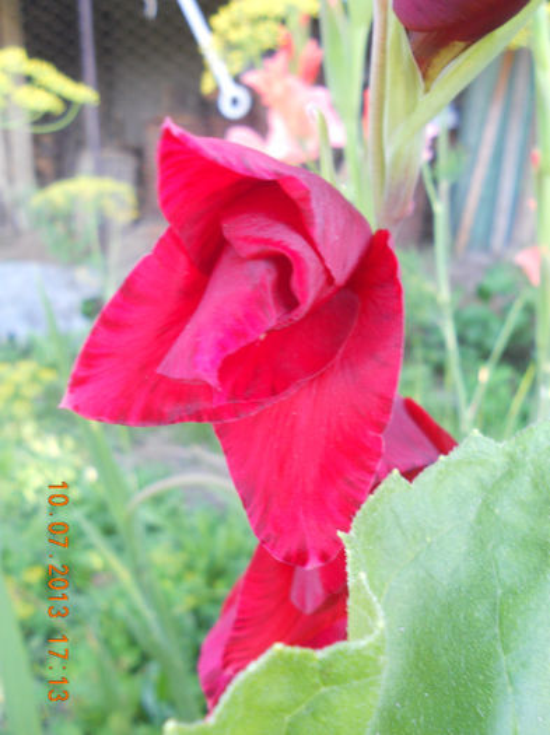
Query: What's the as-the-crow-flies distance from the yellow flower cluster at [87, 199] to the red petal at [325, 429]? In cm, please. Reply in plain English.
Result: Somewhere around 124.0 cm.
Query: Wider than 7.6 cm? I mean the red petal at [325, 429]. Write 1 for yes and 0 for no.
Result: 0
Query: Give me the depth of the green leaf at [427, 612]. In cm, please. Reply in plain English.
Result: Maybe 19.2 cm.
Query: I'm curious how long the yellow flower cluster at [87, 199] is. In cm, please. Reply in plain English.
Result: My estimate is 14.7 cm.
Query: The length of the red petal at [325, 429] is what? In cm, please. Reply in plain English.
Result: It comes to about 6.8 cm.
